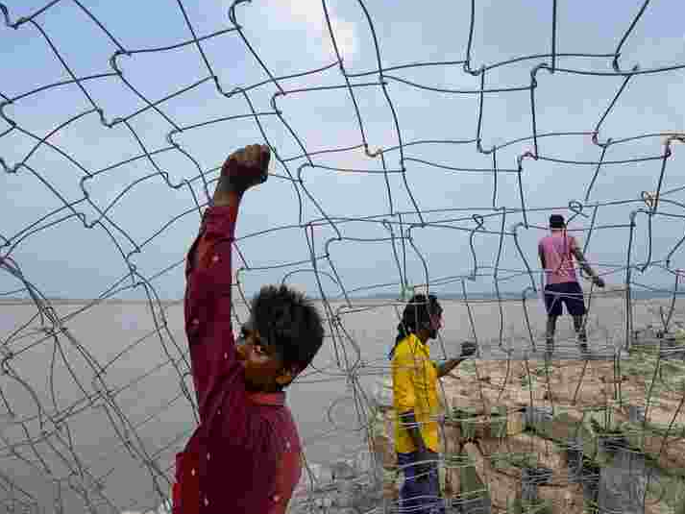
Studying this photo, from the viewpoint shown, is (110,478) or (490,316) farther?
(490,316)

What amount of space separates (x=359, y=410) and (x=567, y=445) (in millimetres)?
1452

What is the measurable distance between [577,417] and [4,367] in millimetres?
3199

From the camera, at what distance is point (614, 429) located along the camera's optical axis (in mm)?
3082

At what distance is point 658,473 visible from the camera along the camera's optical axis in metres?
2.94

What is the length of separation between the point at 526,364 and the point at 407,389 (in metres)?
0.76

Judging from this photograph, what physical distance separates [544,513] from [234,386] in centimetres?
292

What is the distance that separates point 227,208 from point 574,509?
3075 mm

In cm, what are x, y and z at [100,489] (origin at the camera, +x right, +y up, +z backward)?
(-124, -120, -268)

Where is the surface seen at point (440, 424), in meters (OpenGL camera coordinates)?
(0.73, -1.24, -3.78)

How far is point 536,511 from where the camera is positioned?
3249mm

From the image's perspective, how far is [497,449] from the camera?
3.71 m

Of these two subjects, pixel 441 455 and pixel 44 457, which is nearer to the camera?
pixel 441 455

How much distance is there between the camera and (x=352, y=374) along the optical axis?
2605 millimetres

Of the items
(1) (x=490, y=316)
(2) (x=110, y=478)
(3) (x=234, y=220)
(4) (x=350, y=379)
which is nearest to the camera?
(3) (x=234, y=220)

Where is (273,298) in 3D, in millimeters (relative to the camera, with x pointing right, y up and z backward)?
(-174, -105, -1293)

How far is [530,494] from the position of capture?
3.35 m

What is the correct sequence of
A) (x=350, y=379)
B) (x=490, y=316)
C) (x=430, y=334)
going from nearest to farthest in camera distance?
(x=350, y=379)
(x=430, y=334)
(x=490, y=316)

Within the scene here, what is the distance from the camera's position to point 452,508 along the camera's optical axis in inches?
149

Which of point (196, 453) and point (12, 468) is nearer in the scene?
point (196, 453)

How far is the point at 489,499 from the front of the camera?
3.52 metres

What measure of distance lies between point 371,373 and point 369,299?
0.50 m

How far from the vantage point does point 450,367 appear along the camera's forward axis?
365cm
